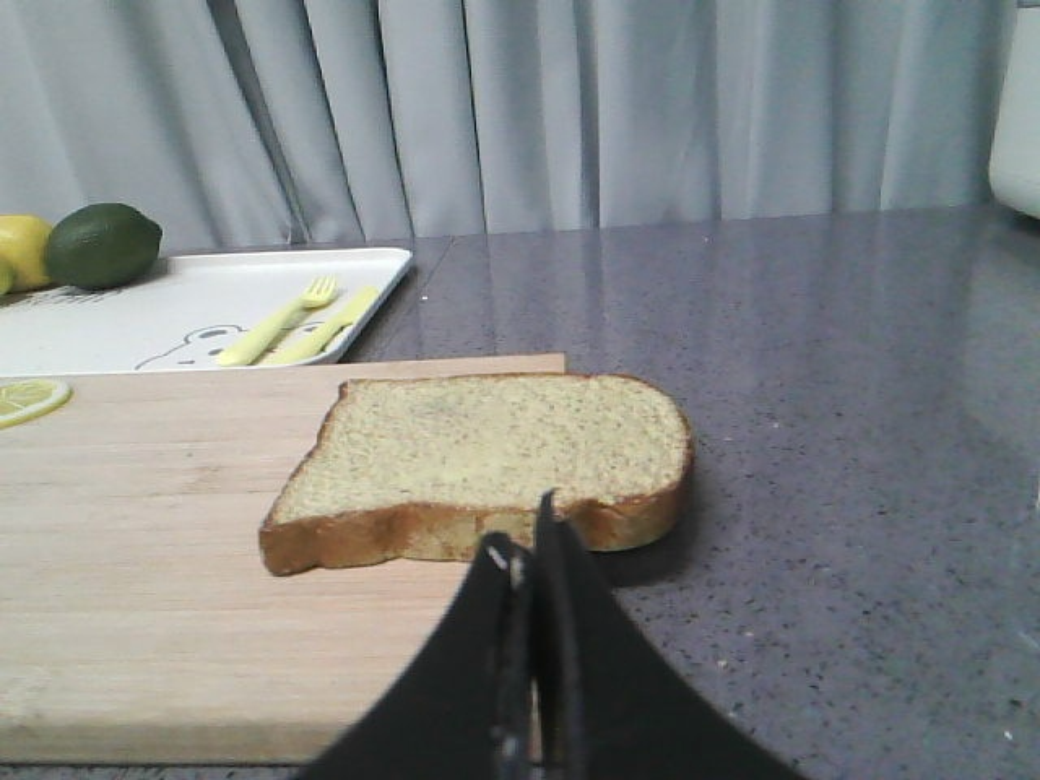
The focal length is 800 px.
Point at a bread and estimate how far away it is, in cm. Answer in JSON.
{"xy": [420, 463], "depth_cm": 28.3}
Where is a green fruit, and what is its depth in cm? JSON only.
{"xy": [103, 247], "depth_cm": 62.8}
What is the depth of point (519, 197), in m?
0.755
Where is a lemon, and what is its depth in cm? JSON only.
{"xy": [23, 231], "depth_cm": 64.2}
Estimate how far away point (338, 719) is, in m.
0.201
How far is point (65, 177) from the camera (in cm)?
77.3
